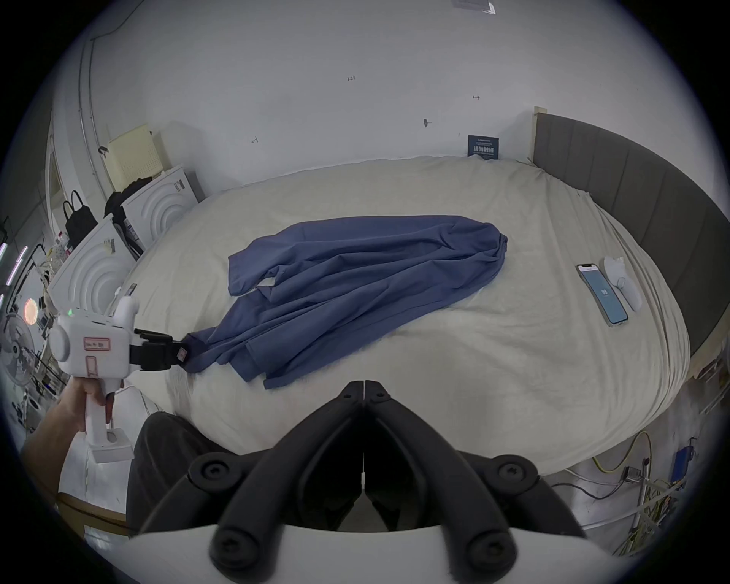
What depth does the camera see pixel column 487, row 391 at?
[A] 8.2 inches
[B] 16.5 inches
[A] 8.2 inches
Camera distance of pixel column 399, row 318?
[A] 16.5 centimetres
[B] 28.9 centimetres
[B] 28.9 centimetres
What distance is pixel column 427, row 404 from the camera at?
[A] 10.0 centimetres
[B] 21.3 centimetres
[B] 21.3 centimetres
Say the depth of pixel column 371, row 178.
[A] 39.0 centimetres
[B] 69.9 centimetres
[B] 69.9 centimetres
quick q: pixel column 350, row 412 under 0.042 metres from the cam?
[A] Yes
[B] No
[B] No
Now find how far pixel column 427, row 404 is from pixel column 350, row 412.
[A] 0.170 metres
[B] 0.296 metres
[A] 0.170 metres
